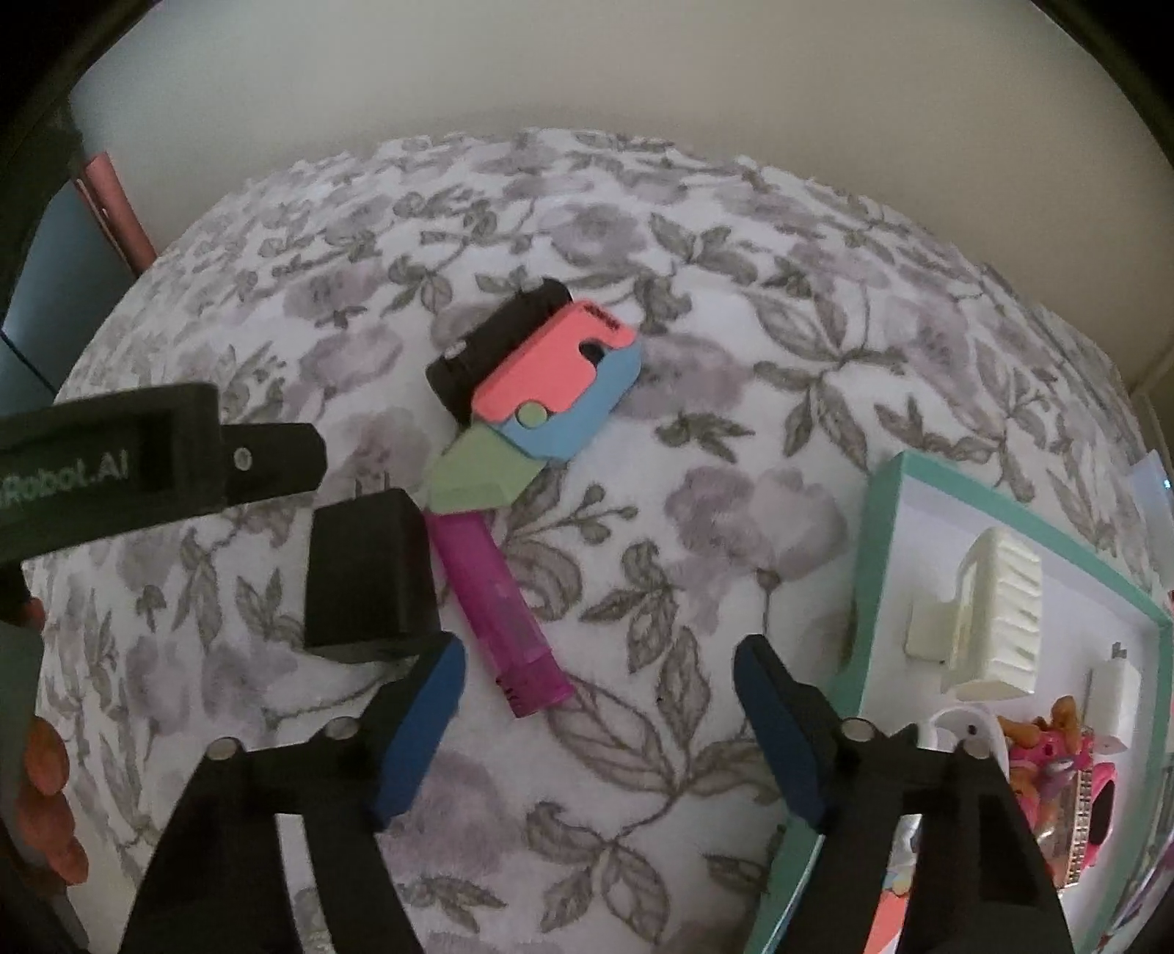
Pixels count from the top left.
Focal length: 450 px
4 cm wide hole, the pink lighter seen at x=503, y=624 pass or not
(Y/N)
Y.
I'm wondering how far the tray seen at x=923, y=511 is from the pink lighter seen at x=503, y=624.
17.2 cm.
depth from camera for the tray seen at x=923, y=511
15.4 cm.
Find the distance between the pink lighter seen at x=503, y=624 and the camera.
13.9 cm.
